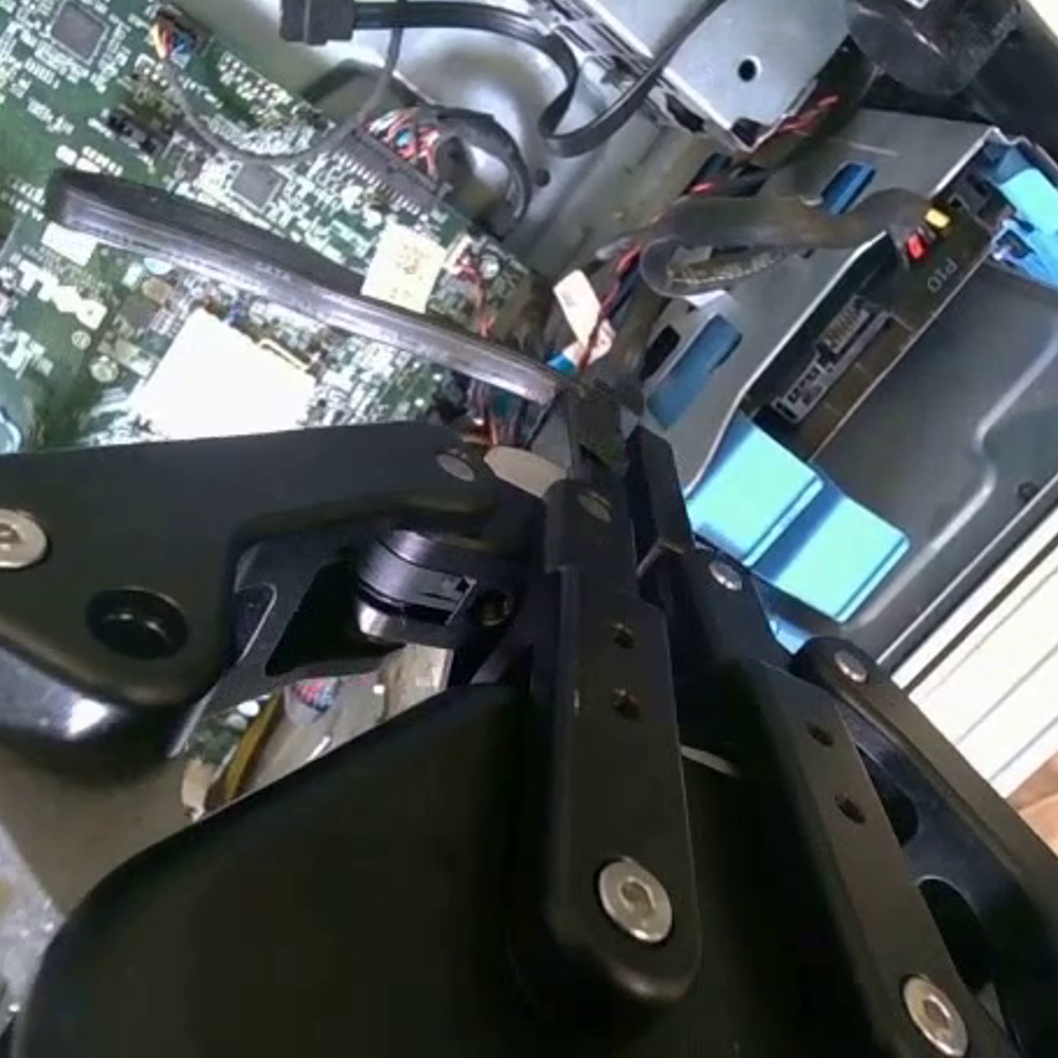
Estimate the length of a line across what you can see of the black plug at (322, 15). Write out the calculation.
Physical size ≈ 1.9 cm
Edge pixels: (280, 15), (354, 15)
Size in pixels = 354 - 280 = 74 px
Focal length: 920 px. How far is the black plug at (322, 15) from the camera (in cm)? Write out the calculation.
Distance = focal length × physical size / size in pixels = 920 × 1.9 / 74 = 23.6 cm
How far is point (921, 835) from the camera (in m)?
0.099
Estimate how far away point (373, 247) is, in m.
0.292
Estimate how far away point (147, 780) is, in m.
0.068
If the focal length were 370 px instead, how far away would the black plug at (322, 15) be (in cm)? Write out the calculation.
Distance = focal length × physical size / size in pixels = 370 × 1.9 / 74 = 9.5 cm
